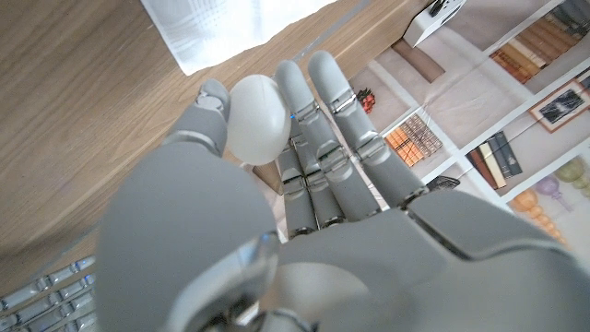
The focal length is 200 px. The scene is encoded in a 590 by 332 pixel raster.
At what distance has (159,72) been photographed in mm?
224

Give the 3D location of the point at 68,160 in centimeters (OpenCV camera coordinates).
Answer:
(-26.4, -1.2, 24.4)

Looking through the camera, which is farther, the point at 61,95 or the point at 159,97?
the point at 159,97

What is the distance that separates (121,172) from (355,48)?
1.691 feet

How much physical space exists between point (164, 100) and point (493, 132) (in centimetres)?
72.5

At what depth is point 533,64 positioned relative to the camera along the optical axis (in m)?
0.519

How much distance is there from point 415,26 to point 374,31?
17.2 centimetres

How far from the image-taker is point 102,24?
16.2 cm

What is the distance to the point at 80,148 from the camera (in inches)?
9.45

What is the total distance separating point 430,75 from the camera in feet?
1.856

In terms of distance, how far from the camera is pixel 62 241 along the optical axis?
375 mm

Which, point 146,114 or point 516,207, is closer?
point 146,114

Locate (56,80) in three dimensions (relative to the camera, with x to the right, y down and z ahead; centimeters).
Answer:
(-19.7, -7.0, 17.3)

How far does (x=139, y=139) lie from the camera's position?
11.33 inches

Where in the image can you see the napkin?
[240,22]

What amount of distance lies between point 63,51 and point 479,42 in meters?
0.832

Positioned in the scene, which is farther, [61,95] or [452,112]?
[452,112]

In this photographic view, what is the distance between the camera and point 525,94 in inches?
20.26
